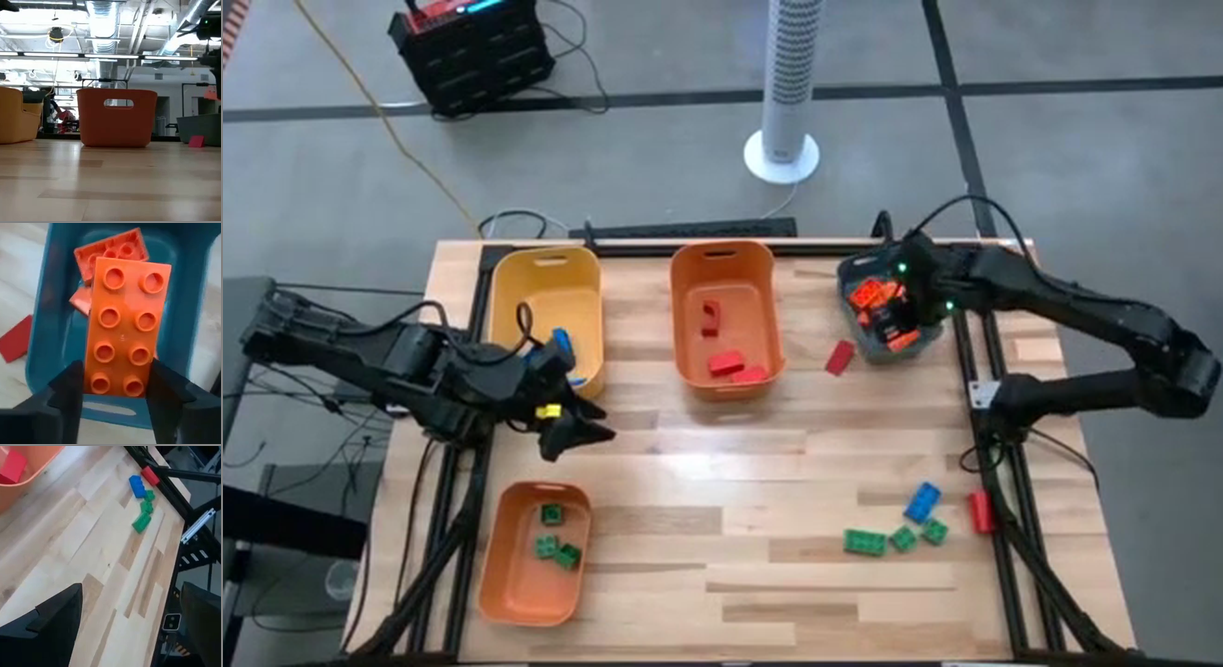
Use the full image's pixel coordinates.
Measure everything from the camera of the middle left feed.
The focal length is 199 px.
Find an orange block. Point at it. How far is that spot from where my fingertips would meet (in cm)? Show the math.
Where the fingertips would meet: pixel (107, 369), depth ≈ 10.9 cm
Orange block: pixel (126, 320), depth ≈ 8.7 cm
Forward = object depth - fingertip depth = 8.7 - 10.9 = -2.2 cm
Right of the fingertips ≈ 0.6 cm
Down from the fingertips ≈ -2.5 cm
Straight-line distance = √(forward² + right² + down²) = √((-2.2)² + 0.6² + (-2.5)²) = 3.4 cm
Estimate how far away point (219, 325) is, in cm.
23.1
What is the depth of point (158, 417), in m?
0.08
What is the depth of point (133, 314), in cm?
8.7
